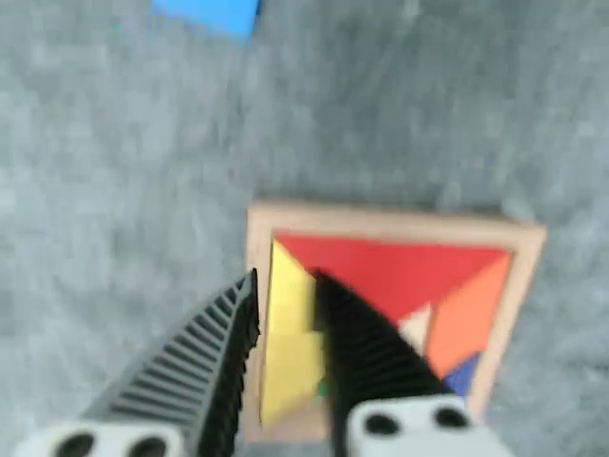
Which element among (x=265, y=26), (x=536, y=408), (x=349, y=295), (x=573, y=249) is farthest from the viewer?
(x=536, y=408)

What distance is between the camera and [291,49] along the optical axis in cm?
14.9

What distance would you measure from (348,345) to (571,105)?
131mm

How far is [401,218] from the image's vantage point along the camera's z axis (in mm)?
167

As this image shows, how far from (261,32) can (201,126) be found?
39mm

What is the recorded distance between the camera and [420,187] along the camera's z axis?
0.17 metres

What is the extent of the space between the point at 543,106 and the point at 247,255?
12.5cm

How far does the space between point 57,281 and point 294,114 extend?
0.404 feet

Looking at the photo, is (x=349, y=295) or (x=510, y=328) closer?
(x=349, y=295)

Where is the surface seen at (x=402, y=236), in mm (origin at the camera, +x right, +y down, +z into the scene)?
(39, 2, 171)

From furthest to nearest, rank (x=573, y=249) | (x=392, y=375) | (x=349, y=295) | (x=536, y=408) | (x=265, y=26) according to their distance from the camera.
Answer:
1. (x=536, y=408)
2. (x=573, y=249)
3. (x=265, y=26)
4. (x=349, y=295)
5. (x=392, y=375)

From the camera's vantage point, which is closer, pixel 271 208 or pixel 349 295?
pixel 349 295

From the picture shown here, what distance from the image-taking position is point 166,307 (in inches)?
7.57

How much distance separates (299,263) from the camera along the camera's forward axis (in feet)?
0.57

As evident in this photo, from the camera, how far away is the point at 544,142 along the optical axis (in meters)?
0.17

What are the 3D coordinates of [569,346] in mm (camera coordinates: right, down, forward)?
(131, 57, 211)

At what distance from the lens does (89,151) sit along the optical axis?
0.16 metres

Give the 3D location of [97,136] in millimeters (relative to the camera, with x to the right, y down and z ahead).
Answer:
(-76, -35, 159)

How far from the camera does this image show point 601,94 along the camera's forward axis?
158 mm

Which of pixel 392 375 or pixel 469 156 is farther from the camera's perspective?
pixel 469 156

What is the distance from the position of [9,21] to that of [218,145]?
7.8 centimetres

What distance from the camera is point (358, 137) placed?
0.16 m
